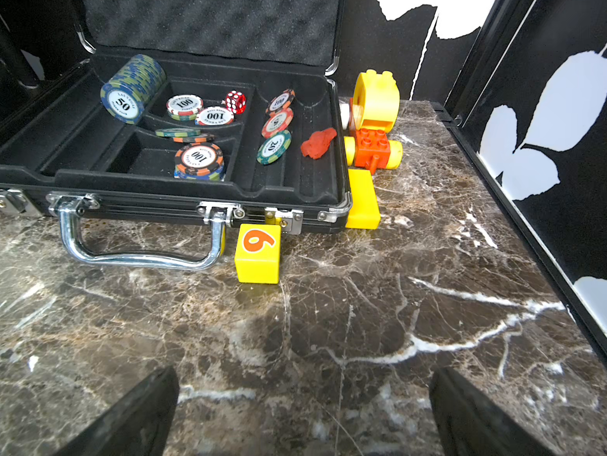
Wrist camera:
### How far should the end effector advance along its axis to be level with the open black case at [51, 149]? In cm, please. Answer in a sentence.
In the gripper's forward direction, the gap from the tips to the open black case at [51, 149] measures 16.5 cm.

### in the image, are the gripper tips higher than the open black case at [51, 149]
No.

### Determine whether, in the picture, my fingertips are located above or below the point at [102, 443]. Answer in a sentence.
In the picture, the fingertips are above the point at [102, 443].

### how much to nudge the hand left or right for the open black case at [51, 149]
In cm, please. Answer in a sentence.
The side-to-side move that centers the gripper on the open black case at [51, 149] is 21.7 cm left.

